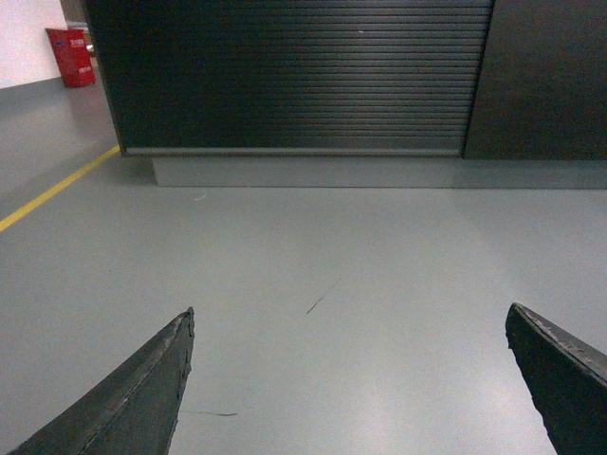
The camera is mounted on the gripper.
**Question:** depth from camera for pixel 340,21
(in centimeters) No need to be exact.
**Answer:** Estimated at 124cm.

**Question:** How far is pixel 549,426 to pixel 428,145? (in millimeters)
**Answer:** Just about 1444mm.

